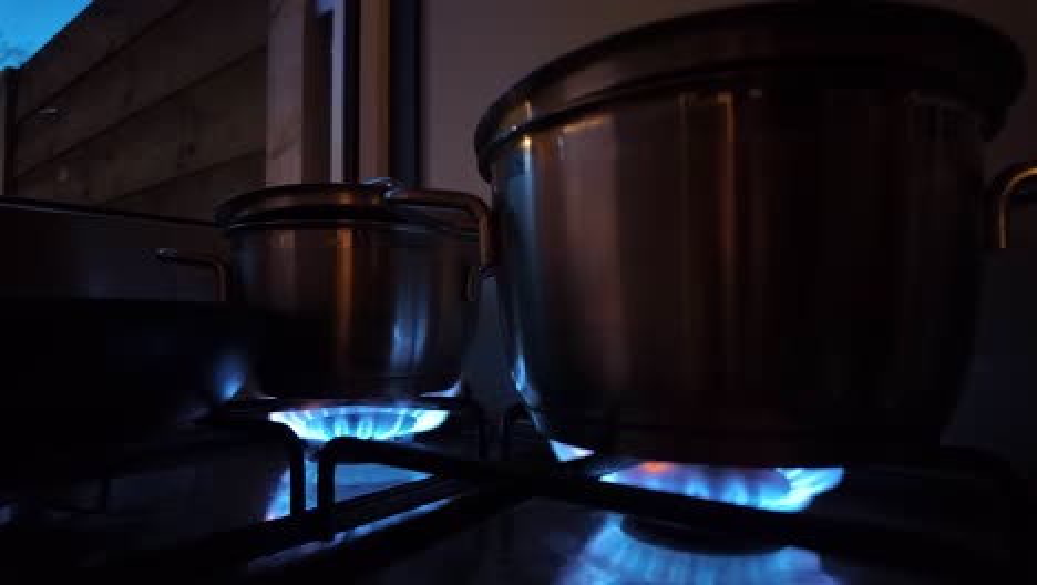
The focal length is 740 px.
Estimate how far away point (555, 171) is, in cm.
35.8
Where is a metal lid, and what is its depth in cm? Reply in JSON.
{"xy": [335, 207], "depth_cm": 51.9}
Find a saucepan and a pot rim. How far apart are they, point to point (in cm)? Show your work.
Saucepan: at (355, 286), depth ≈ 53.2 cm
Pot rim: at (351, 227), depth ≈ 52.8 cm
Difference across the image ≈ 4.3 cm
Depth difference = 53.2 − 52.8 = 0.4 cm
Straight-line distance = √(difference across the image² + depth difference²) = √(4.3² + 0.4²) = 4.3 cm
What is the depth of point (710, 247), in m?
0.32
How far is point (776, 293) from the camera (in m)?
0.31
